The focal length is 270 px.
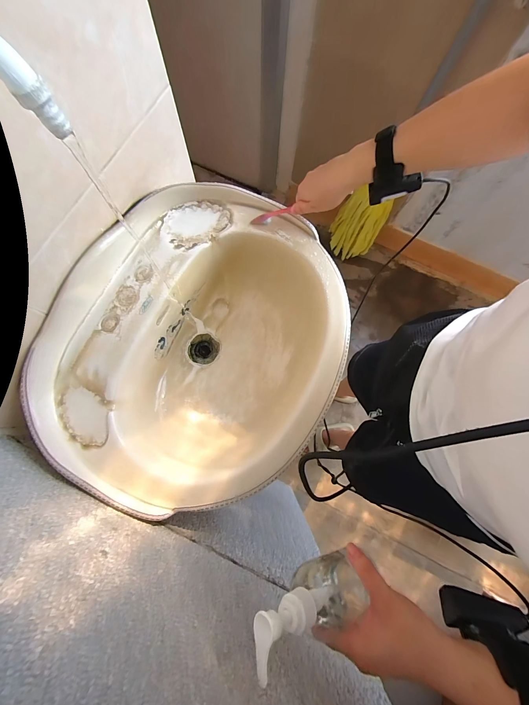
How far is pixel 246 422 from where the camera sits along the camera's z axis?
0.507 meters

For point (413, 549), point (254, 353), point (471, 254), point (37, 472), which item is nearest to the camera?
point (37, 472)

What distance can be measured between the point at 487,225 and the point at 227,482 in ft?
4.496

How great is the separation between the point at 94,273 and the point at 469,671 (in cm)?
63.1

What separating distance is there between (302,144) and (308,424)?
3.992ft

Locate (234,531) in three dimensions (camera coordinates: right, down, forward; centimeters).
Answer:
(-5.6, 33.2, 49.3)

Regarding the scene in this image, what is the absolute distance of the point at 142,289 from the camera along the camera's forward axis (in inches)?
17.91

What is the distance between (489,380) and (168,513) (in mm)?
422

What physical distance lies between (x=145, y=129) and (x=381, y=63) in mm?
924

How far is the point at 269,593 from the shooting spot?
0.365 meters

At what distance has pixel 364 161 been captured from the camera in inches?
13.43

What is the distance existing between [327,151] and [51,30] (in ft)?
3.803

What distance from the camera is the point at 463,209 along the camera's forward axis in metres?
1.059

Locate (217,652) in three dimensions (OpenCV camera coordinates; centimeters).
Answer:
(-4.3, 27.6, 24.4)

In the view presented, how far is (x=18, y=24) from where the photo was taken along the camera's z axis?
0.243 meters

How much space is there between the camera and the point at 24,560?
0.241 m

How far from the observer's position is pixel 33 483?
35.2cm

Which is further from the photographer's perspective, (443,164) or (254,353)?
(254,353)

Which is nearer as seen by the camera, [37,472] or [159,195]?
[37,472]

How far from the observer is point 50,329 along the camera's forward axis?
41.0 cm

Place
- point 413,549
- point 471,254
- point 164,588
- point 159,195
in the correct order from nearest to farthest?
point 164,588 → point 159,195 → point 413,549 → point 471,254

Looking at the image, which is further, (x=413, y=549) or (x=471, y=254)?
(x=471, y=254)

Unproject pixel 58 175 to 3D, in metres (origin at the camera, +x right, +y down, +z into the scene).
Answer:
(-0.252, -0.216, 0.326)
